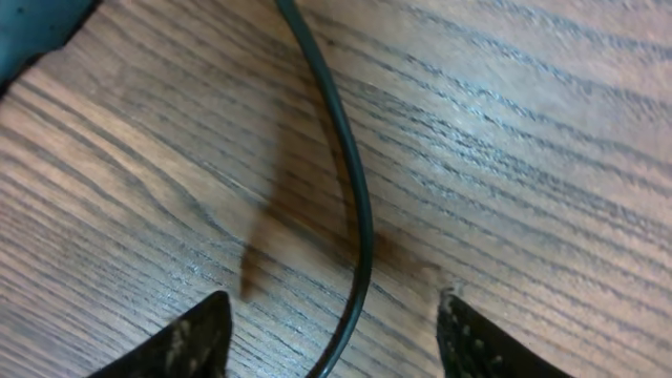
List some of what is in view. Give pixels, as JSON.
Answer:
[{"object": "black cord", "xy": [360, 200]}]

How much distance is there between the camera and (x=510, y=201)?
9.9cm

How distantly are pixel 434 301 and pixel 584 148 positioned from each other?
0.062 metres

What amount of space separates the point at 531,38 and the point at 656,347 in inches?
4.16

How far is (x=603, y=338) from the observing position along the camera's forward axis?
0.355 ft

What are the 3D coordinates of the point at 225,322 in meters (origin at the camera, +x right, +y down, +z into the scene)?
(-0.030, 0.036, 0.091)

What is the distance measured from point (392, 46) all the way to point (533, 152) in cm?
5.0

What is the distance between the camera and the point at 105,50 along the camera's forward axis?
3.58 inches

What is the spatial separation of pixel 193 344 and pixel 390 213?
0.060 metres

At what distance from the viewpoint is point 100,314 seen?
0.107 meters

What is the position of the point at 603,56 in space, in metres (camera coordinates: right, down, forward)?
(0.072, -0.036, 0.091)

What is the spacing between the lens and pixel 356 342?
0.108 meters

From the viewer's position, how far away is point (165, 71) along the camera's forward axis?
0.092 m

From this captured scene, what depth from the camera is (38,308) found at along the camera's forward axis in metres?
0.106

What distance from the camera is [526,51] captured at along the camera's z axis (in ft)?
0.298
